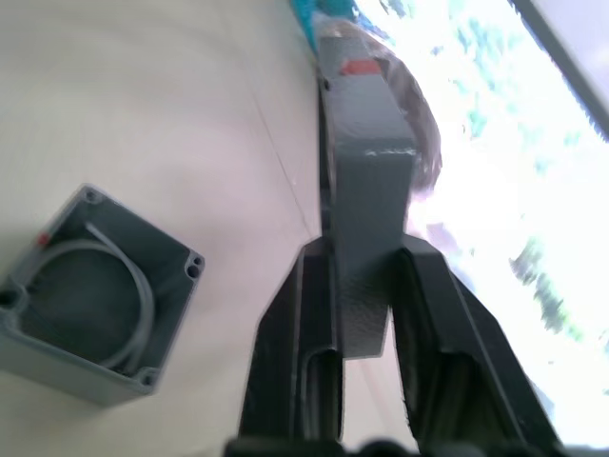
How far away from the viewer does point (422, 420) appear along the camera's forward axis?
6.8cm

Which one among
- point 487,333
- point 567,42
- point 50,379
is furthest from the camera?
point 567,42

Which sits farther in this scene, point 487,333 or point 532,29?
point 532,29

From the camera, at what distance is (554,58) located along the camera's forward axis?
73.4 cm

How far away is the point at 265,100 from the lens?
424 mm

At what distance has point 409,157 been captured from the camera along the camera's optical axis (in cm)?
7.1

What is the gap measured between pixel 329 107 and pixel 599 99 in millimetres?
870

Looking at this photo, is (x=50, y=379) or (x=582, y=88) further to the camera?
(x=582, y=88)

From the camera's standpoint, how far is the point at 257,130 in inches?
15.16

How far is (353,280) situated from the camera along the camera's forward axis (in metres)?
0.09

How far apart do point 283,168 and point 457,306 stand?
334 mm

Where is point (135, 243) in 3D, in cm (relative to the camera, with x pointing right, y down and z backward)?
(-8.4, 0.8, -18.7)

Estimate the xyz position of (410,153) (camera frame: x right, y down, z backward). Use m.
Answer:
(0.020, -0.014, -0.070)

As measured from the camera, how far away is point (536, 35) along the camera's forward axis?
74.3cm

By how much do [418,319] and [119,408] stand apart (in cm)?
17.0

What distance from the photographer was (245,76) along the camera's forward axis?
16.17 inches

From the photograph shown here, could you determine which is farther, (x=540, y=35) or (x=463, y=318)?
(x=540, y=35)

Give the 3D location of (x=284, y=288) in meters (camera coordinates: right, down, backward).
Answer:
(-0.004, 0.013, -0.075)

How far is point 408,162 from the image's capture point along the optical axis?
7.1cm

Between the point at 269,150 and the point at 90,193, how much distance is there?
23.8cm

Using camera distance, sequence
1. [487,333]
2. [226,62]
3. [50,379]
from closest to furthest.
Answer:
[487,333] → [50,379] → [226,62]

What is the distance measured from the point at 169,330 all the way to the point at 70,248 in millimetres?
61

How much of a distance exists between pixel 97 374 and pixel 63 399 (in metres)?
0.04
